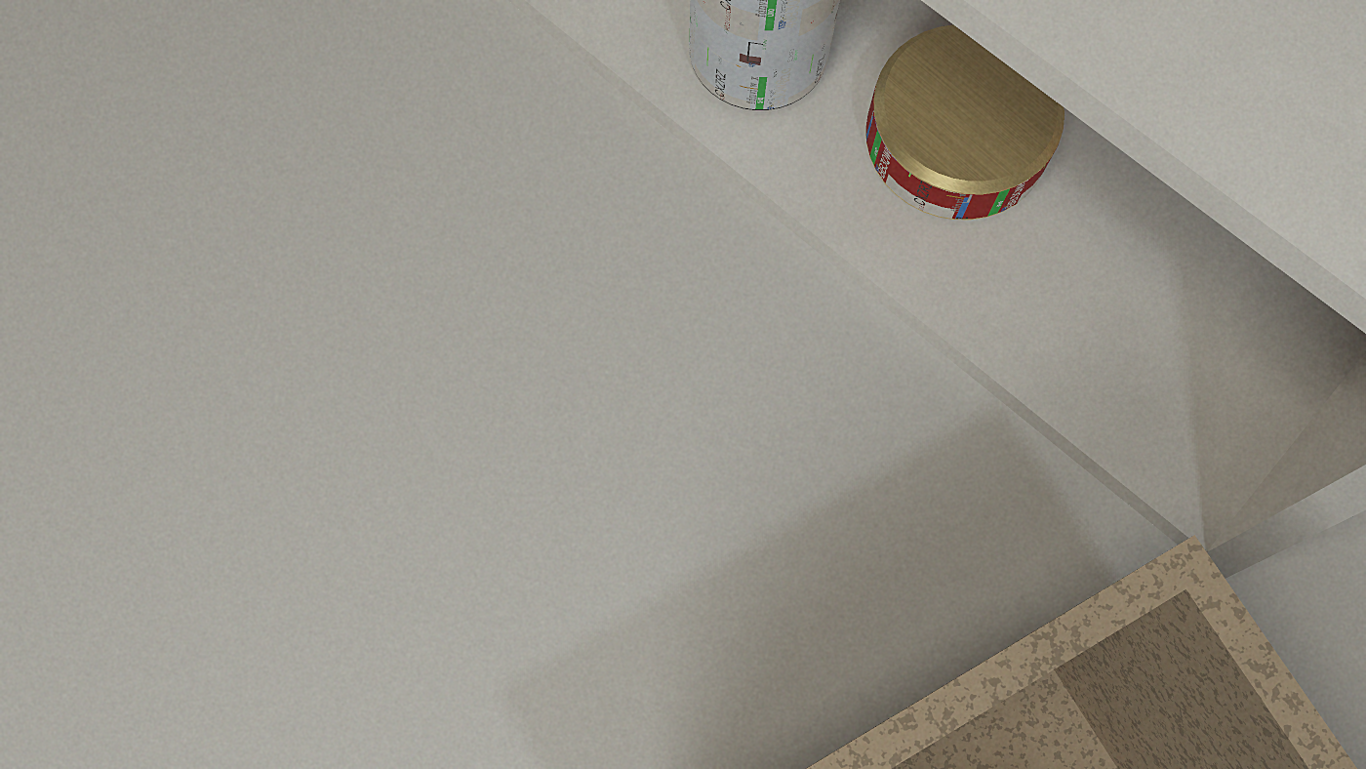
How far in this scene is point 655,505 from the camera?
61.2 centimetres

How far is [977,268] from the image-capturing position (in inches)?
24.95

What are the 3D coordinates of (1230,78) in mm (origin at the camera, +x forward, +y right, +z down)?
(418, 163, -91)

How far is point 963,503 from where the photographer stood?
0.614 metres

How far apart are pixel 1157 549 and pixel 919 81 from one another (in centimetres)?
23.0

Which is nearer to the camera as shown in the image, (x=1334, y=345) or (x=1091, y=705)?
(x=1091, y=705)

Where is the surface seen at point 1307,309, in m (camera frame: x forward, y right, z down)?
(0.629, 0.280, -0.033)

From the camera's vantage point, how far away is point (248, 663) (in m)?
0.589

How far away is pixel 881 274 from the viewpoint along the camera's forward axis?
63.2 cm

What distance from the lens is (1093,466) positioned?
611mm

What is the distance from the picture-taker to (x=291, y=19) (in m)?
0.687

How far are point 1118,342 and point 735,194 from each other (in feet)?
0.612

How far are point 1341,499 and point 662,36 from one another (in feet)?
1.197

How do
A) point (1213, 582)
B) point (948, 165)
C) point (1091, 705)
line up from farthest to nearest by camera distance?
point (948, 165) > point (1091, 705) > point (1213, 582)

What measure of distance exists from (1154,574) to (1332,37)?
17.1cm

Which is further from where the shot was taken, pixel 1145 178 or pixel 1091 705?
pixel 1145 178

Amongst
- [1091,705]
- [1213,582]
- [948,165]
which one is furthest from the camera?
[948,165]

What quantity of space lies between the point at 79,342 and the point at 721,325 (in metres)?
0.290

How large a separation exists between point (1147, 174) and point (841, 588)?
9.50 inches

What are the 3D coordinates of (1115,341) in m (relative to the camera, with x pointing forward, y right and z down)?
(0.623, 0.192, -0.019)

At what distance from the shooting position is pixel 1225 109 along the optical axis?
414 millimetres

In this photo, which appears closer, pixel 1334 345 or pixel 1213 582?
pixel 1213 582

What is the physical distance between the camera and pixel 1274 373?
0.619 meters
